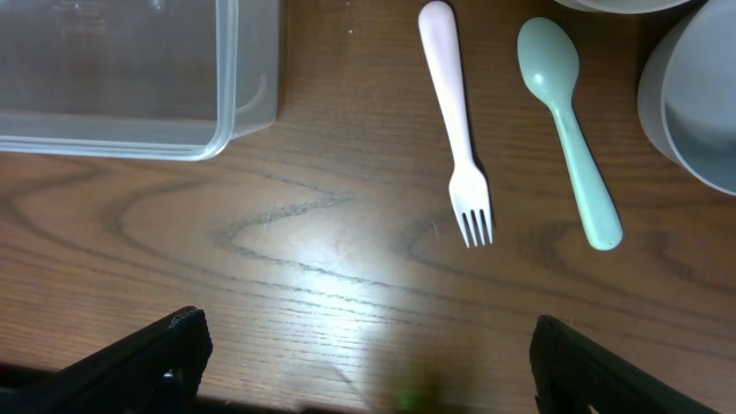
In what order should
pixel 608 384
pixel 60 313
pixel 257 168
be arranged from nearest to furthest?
pixel 608 384 → pixel 257 168 → pixel 60 313

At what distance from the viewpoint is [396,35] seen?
24.0 centimetres

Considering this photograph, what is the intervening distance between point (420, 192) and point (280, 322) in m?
0.156

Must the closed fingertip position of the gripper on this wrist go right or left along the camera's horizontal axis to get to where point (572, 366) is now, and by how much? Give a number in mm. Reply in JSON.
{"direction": "right", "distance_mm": 42}

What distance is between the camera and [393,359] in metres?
0.301

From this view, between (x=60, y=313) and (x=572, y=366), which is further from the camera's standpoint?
(x=60, y=313)

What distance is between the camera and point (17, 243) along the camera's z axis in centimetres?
31.7

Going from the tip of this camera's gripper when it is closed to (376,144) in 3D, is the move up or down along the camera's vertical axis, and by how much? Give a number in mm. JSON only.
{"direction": "up", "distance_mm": 77}

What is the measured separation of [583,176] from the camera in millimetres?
243

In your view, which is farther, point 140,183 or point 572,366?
point 140,183

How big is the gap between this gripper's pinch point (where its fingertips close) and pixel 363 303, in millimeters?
201

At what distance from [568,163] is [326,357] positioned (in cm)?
23.5

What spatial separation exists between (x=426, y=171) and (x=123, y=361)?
217 mm

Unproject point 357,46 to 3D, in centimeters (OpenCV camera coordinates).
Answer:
(-0.5, -10.5, 24.5)

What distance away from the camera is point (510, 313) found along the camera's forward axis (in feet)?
0.914

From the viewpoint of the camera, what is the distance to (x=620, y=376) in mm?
63

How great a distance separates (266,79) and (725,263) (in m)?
0.336

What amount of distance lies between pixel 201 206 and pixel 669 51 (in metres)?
0.313

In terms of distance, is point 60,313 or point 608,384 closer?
point 608,384

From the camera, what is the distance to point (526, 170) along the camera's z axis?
251 mm

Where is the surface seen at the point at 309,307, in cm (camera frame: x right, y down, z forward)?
(-4.4, 8.2, 29.8)

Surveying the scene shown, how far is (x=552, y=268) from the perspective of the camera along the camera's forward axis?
0.873ft

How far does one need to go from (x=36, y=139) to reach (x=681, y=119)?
373 mm

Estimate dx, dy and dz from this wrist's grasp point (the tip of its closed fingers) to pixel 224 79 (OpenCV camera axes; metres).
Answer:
(-0.062, -0.091, 0.072)

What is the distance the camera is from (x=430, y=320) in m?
0.288

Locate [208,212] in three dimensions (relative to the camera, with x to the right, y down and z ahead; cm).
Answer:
(-12.1, 0.5, 28.8)

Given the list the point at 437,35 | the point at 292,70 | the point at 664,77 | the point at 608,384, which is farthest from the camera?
the point at 292,70
